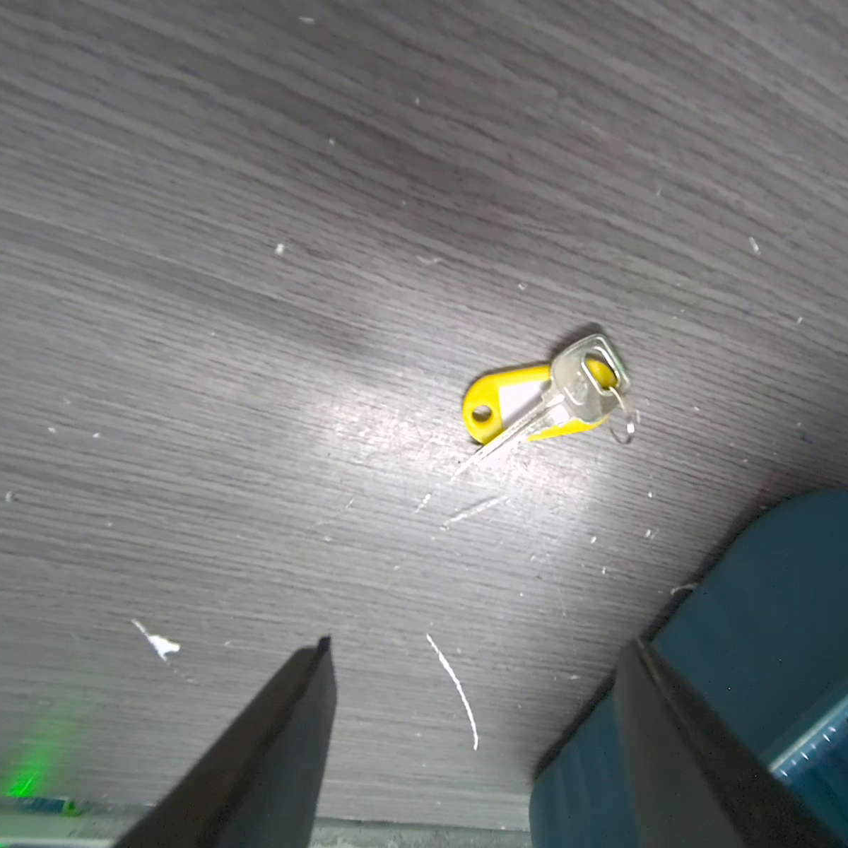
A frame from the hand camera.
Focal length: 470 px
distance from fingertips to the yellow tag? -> 0.075 m
